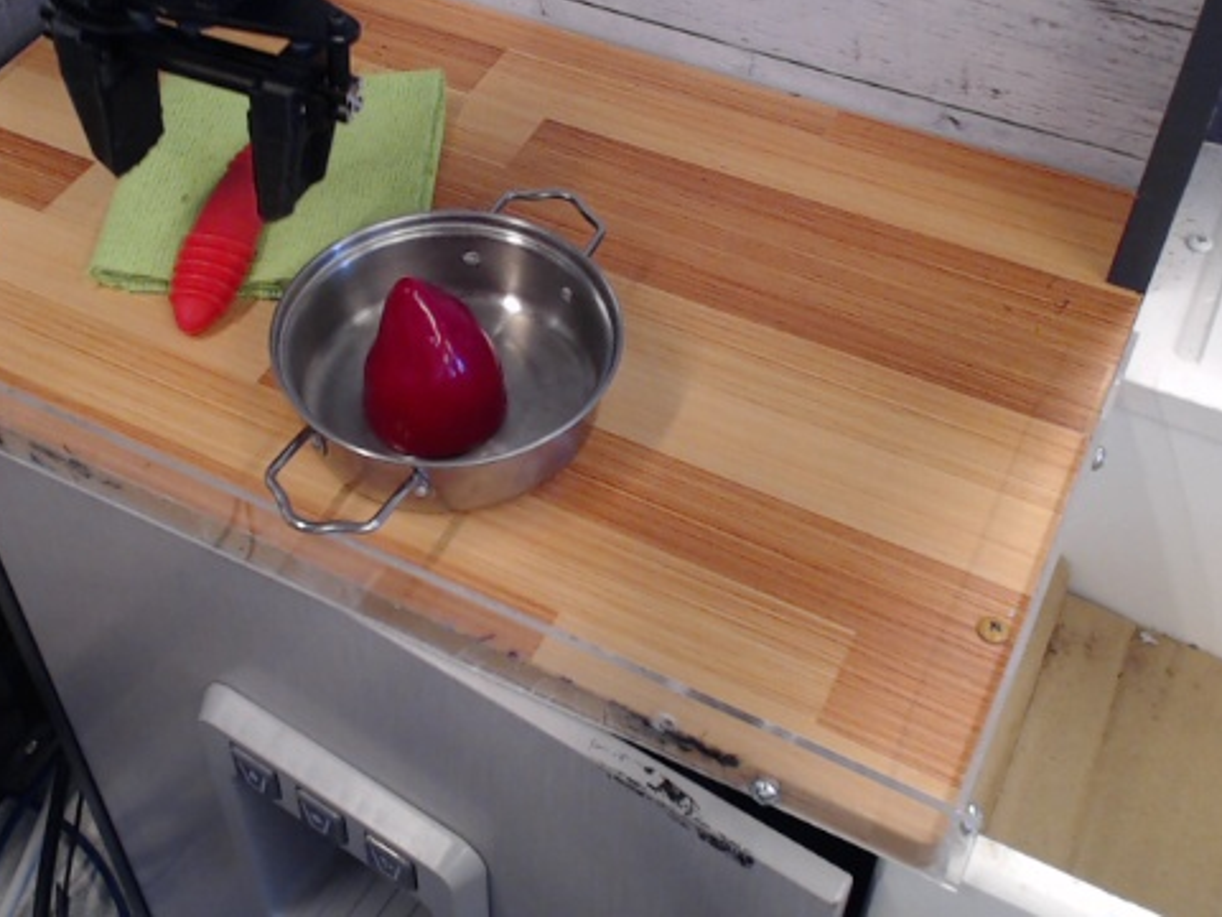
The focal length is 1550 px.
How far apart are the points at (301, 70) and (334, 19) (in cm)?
1.7
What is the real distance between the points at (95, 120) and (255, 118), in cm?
6.0
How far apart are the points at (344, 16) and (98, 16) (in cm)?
7.9
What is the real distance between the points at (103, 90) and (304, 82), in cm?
7.0
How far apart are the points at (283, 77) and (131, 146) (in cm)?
7.7
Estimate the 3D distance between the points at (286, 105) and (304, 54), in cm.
1.5
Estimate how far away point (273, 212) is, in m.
0.456
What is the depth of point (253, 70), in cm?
43.6
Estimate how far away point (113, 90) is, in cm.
46.1
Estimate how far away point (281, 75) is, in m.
0.427
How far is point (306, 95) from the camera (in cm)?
43.0
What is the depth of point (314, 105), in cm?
43.5
